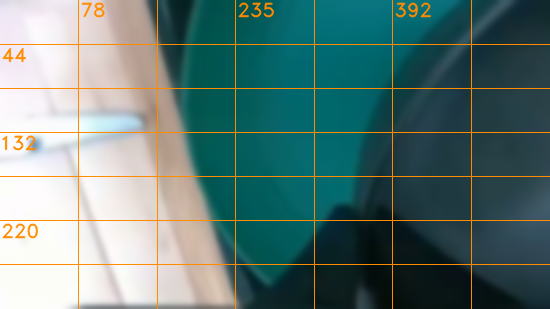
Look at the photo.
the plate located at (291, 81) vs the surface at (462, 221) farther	the plate located at (291, 81)
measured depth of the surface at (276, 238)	22.6 cm
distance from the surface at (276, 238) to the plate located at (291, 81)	8.3 cm
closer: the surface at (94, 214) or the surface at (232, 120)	the surface at (232, 120)
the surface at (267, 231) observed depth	22.5 cm
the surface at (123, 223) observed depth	25.8 cm
